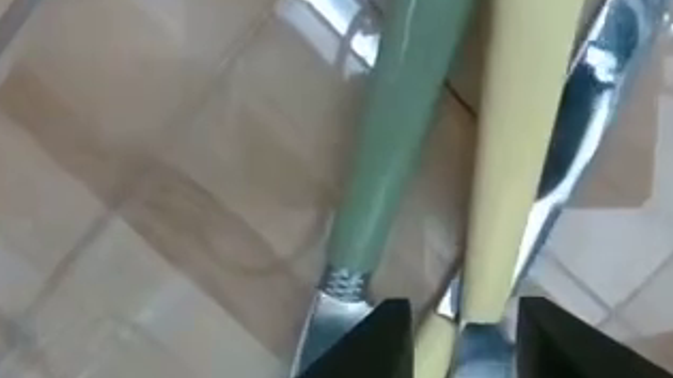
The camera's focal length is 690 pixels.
### how far away is the yellow-handled knife located at (539, 50) from the camera in this shot
12.5 centimetres.

### How much more distant from the viewpoint is point (133, 357) than the blade located at (460, 332)?
3.4 centimetres.

### Of point (114, 242) and point (582, 174), which lies nearer to the camera?
Point (582, 174).

### Estimate depth: point (272, 116).
16.7 centimetres.

### Let me know the depth of point (233, 58).
16.5 centimetres.

